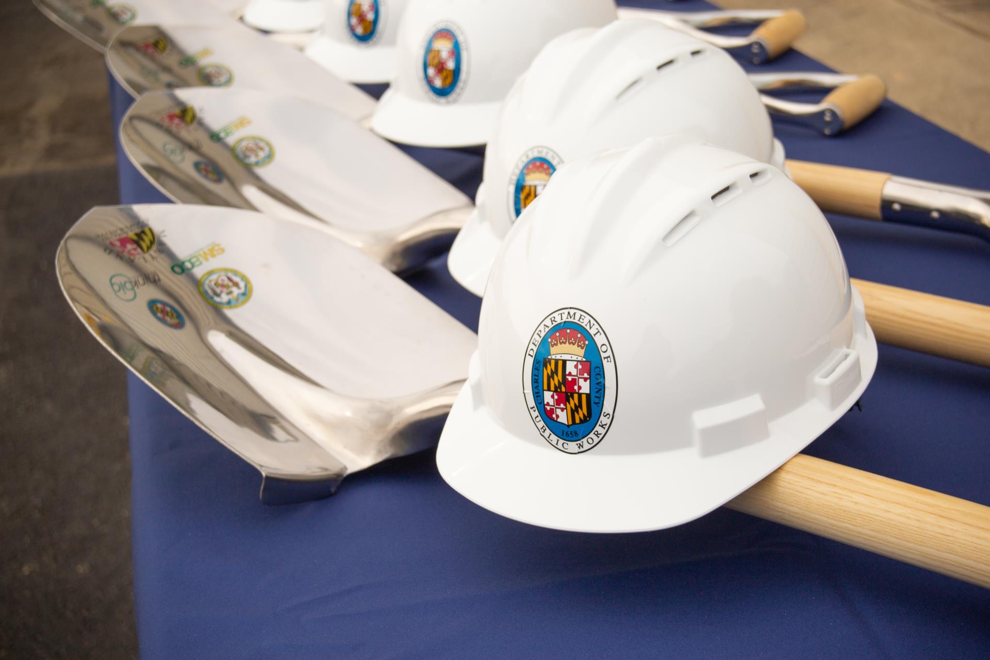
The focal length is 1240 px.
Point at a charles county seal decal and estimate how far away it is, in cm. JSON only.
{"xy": [570, 380], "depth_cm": 73.4}
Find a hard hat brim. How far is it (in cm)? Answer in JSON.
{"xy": [615, 477], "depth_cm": 73.4}
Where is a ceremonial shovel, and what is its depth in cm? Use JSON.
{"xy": [315, 84], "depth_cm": 129.3}
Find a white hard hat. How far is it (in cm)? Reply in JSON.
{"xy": [654, 343], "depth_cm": 71.4}
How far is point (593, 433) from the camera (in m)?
0.74
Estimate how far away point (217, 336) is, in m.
0.91
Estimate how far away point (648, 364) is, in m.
0.72
